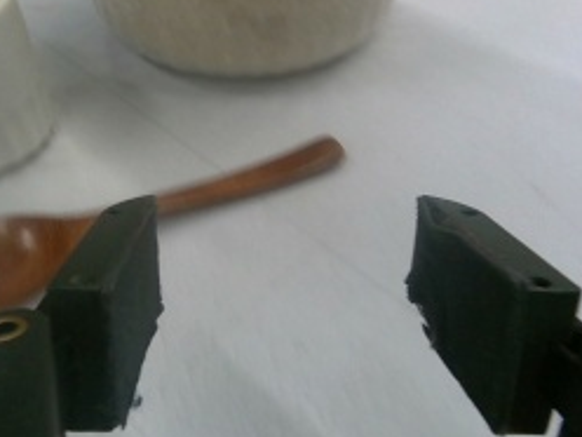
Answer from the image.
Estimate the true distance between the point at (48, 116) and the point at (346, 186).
Approx. 13.7 centimeters.

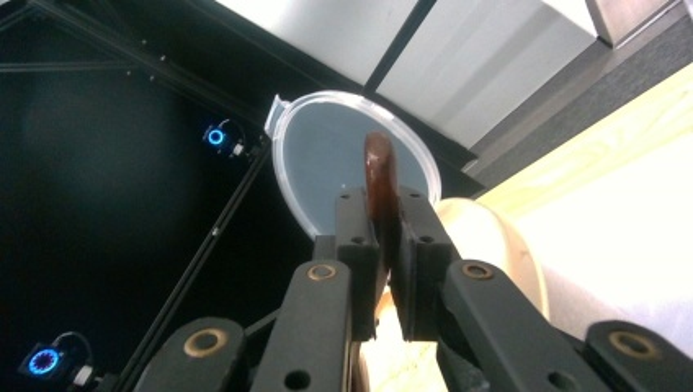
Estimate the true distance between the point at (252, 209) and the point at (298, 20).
Approx. 94.5 centimeters.

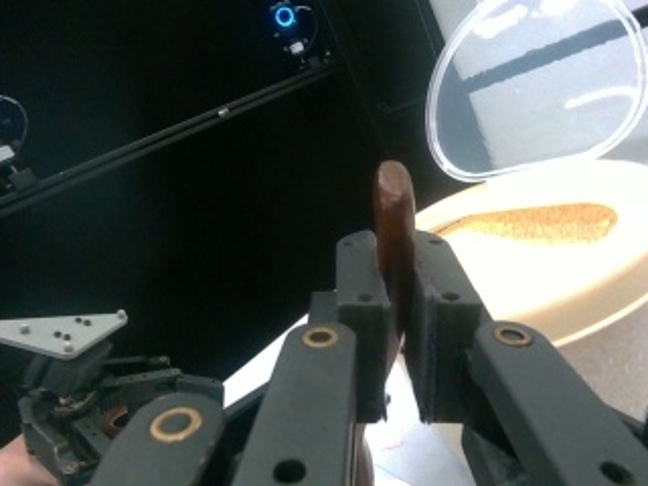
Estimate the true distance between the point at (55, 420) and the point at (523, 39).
Approx. 41.4 centimeters.

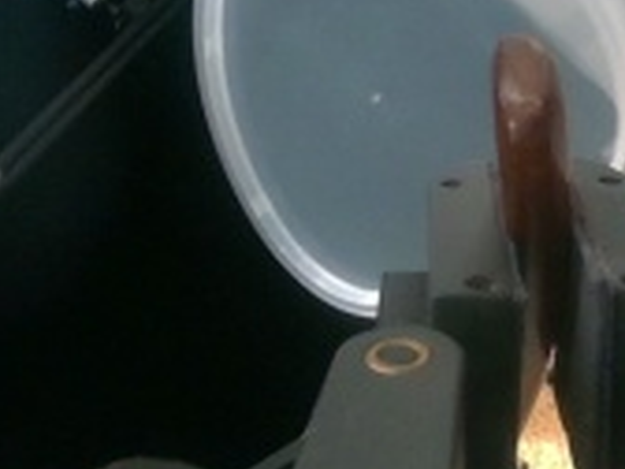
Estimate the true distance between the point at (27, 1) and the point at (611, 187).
Approx. 135.6 centimeters.

